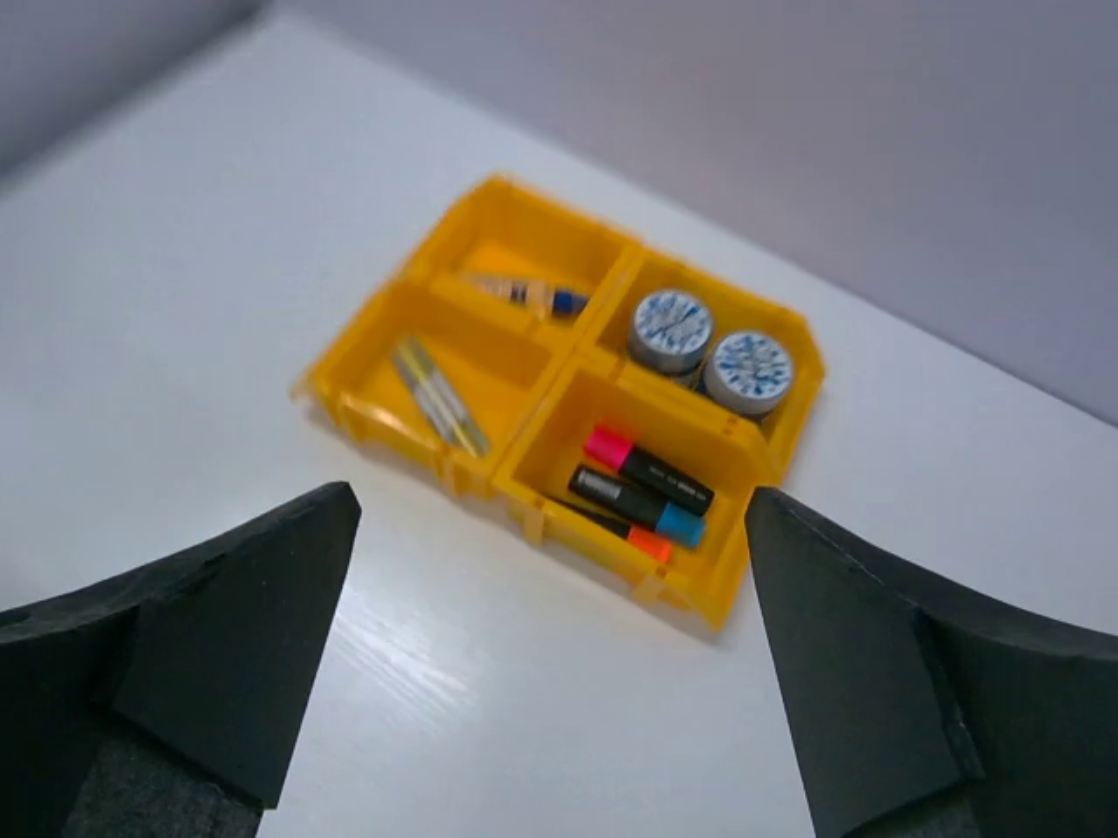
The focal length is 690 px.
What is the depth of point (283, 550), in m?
0.12
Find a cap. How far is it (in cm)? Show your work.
Location: (676, 522)
Opposite edges: (661, 516), (701, 536)
Size in the image = √((701 − 661)² + (536 − 516)²) = 45 px
True size ≈ 3.3 cm
Distance from the camera = focal length × true size ÷ size in the image = 690 × 3.3 ÷ 45 = 50.6 cm
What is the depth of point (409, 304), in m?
0.56
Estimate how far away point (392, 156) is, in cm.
69.0
